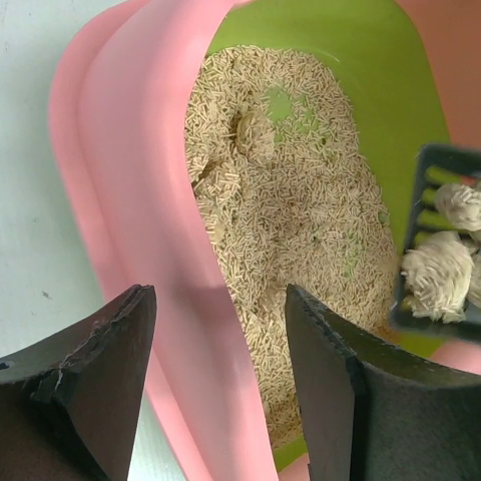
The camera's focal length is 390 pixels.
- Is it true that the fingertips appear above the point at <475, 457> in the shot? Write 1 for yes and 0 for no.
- 1.
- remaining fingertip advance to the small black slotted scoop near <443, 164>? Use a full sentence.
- The remaining forward travel before the fingers are even with the small black slotted scoop near <443, 164> is 7.1 cm.
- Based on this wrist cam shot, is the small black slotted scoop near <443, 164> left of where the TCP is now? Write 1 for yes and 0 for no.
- 0
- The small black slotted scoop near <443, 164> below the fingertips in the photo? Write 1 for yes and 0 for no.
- 0.
